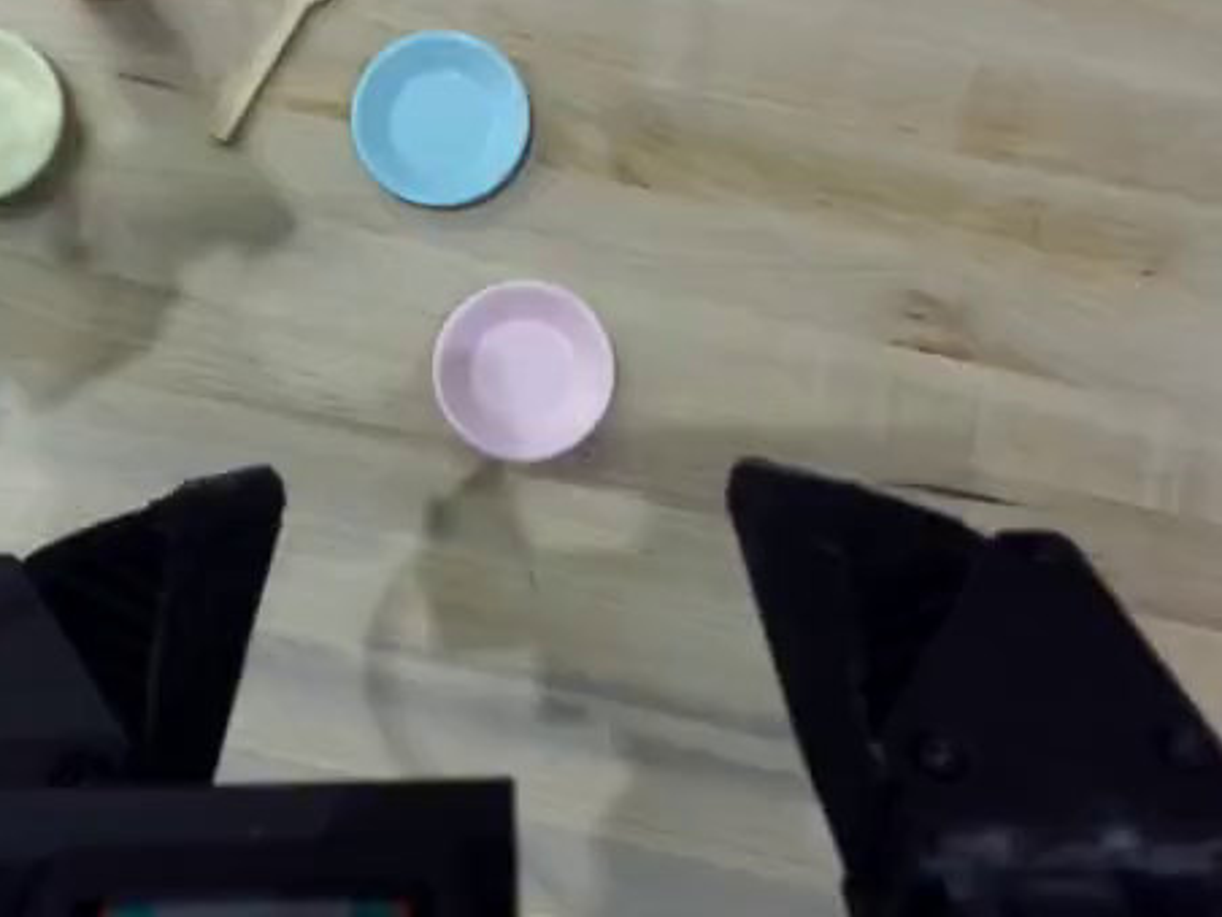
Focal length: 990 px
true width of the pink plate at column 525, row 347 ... 7.8 centimetres
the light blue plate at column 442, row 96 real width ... 7.7 centimetres
